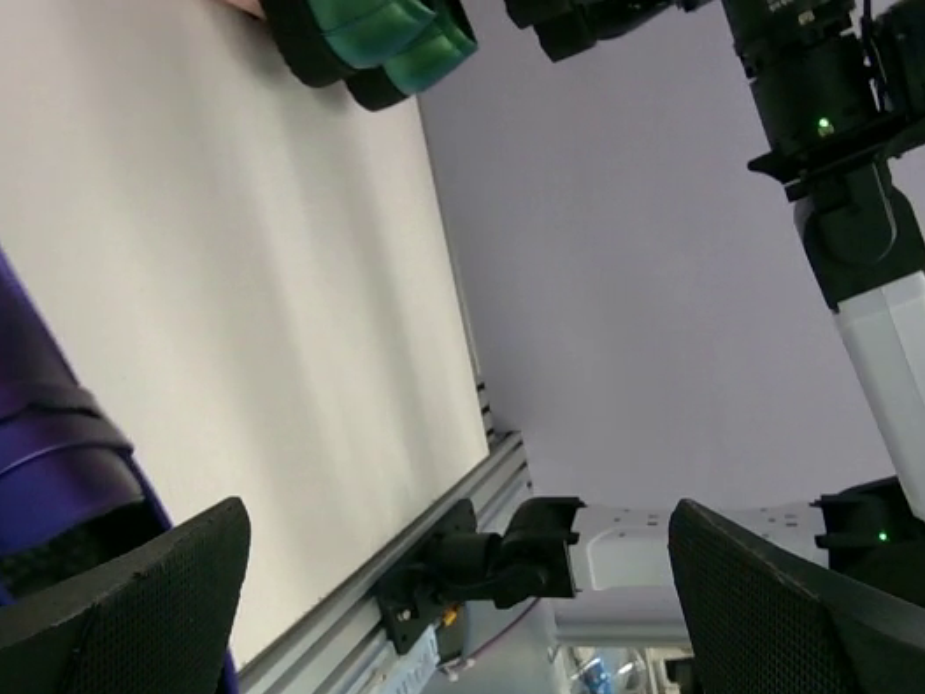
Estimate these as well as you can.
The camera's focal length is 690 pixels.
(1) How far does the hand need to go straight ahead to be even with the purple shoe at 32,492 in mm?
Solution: 46 mm
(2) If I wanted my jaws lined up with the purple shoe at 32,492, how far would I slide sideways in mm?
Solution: 141 mm left
